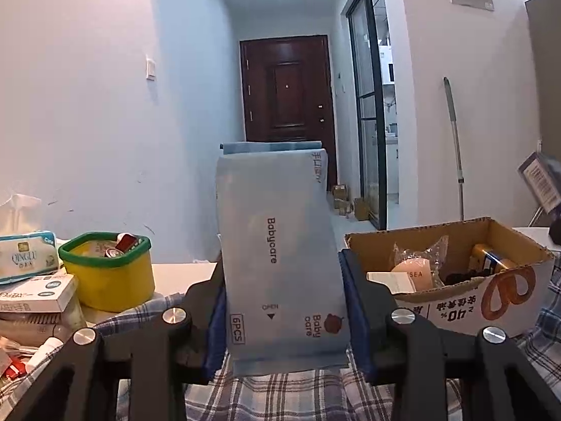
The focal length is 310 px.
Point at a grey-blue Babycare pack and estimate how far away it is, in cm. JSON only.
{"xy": [279, 240], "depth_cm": 10.0}
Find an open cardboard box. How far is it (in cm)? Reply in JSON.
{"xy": [466, 291], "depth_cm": 22.8}
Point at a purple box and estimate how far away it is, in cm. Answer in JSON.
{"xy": [547, 184], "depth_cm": 14.7}
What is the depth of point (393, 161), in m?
2.524
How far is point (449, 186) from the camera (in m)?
1.547
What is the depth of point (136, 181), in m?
1.099
